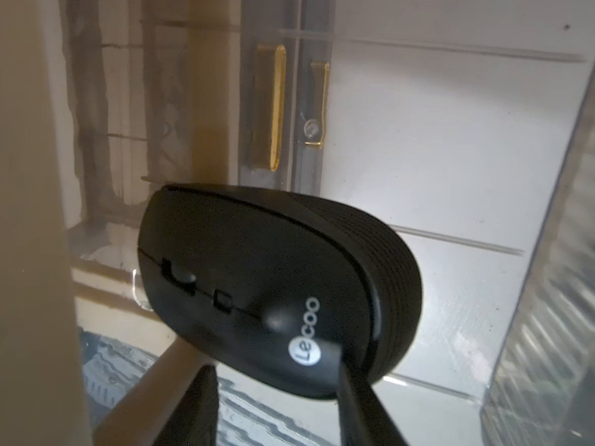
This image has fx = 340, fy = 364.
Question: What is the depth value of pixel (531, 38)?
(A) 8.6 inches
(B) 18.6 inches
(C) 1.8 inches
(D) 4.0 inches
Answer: A

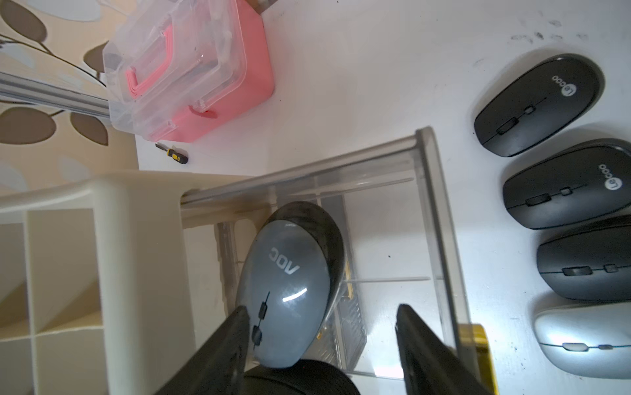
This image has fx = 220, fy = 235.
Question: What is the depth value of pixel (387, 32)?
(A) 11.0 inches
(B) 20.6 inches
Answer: A

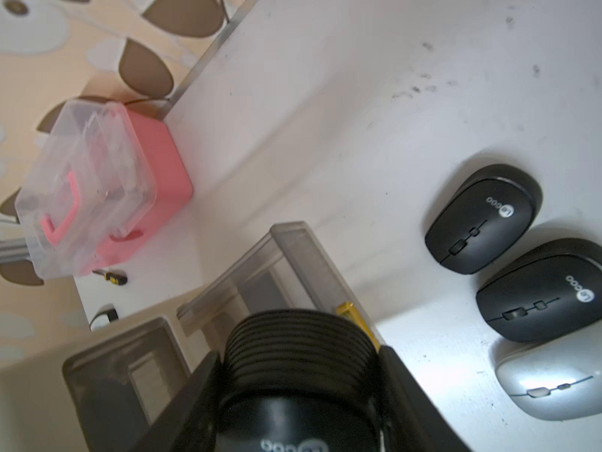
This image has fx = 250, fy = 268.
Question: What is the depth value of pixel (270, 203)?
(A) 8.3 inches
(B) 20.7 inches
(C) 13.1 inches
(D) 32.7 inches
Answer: C

